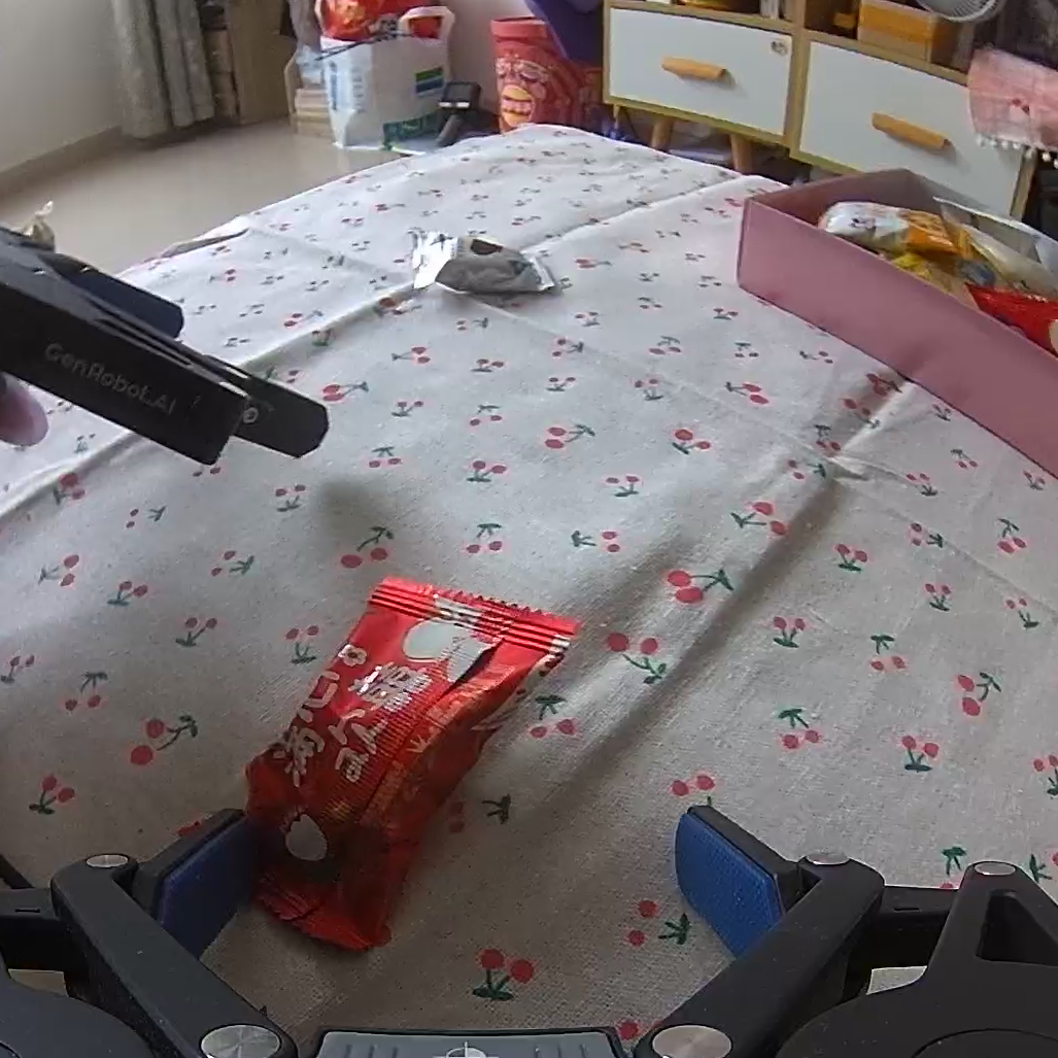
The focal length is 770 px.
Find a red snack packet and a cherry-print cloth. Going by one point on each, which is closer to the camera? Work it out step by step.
Red snack packet: pixel (434, 670), depth ≈ 15.1 cm
Cherry-print cloth: pixel (857, 633), depth ≈ 18.9 cm
Depths: 15.1 < 18.9
Closer to the camera: red snack packet
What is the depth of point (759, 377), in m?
0.26
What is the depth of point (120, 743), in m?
0.17
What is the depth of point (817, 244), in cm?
26.7
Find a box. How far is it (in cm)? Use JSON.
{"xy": [1046, 409], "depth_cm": 22.3}
